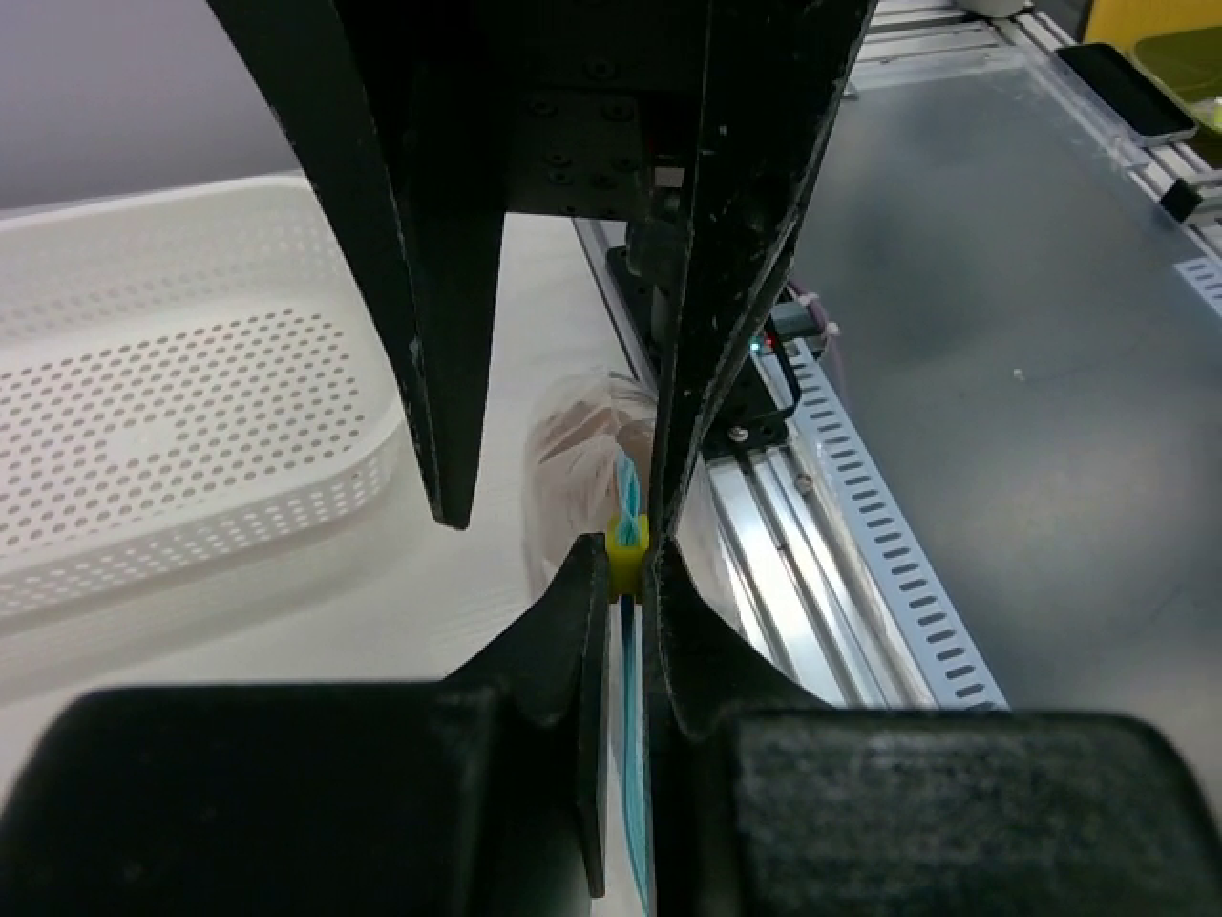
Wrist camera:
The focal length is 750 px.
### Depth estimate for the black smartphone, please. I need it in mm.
702

